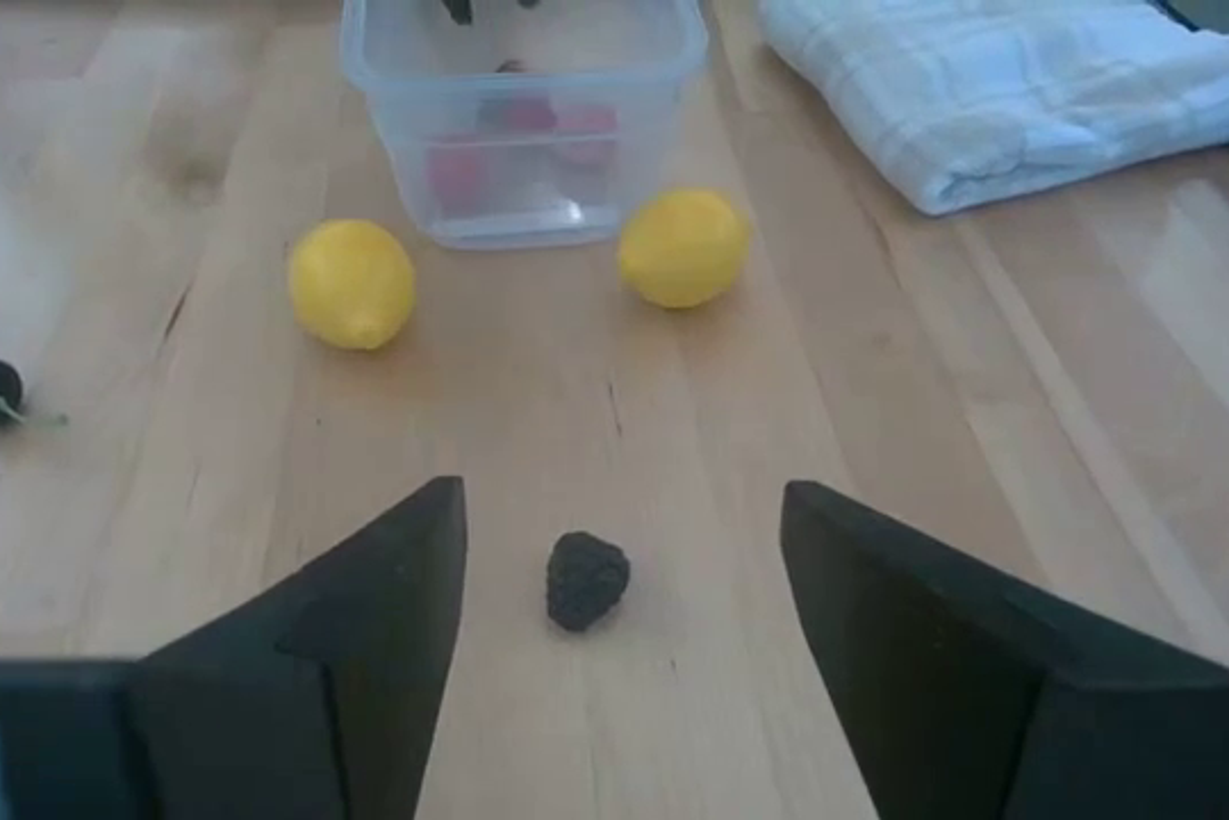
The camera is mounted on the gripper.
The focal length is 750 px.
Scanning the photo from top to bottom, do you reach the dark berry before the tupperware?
no

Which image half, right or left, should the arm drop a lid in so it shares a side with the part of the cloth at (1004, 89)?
right

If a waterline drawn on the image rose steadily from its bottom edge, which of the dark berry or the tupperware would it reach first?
the dark berry

